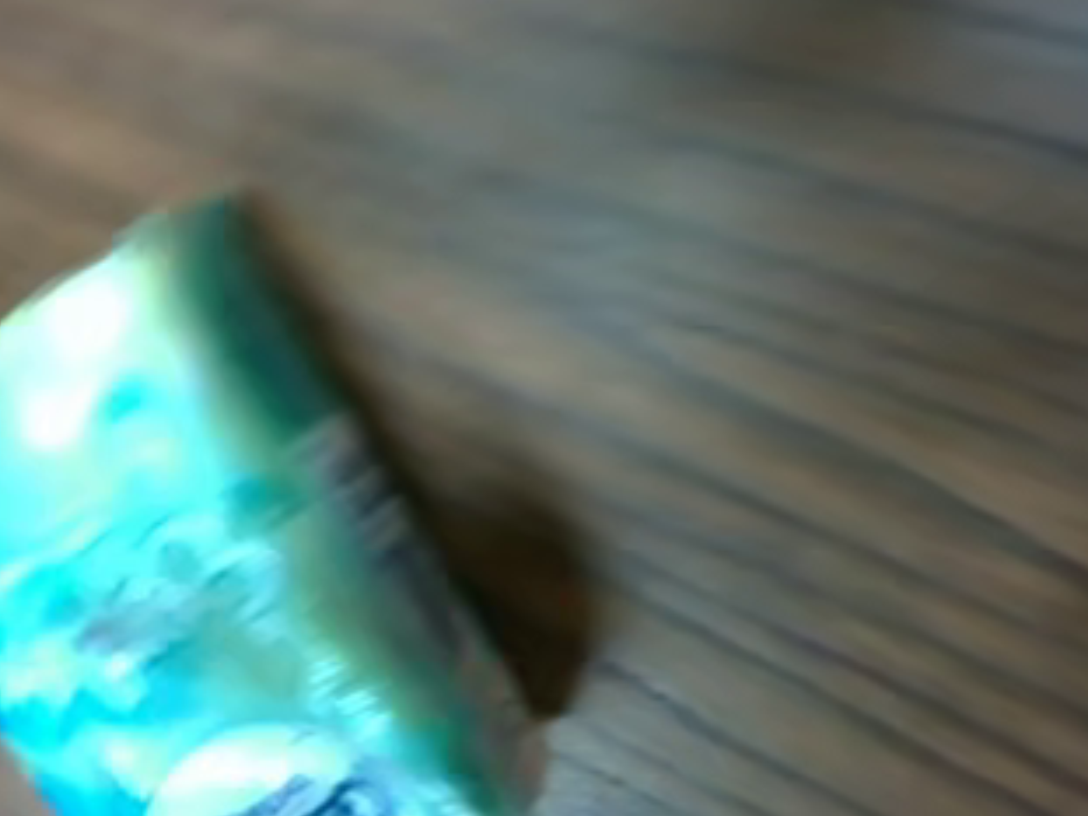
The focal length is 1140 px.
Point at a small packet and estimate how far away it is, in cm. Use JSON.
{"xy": [110, 502], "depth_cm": 10.9}
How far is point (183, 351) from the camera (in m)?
0.104
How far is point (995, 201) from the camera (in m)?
0.104
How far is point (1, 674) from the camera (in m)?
0.119
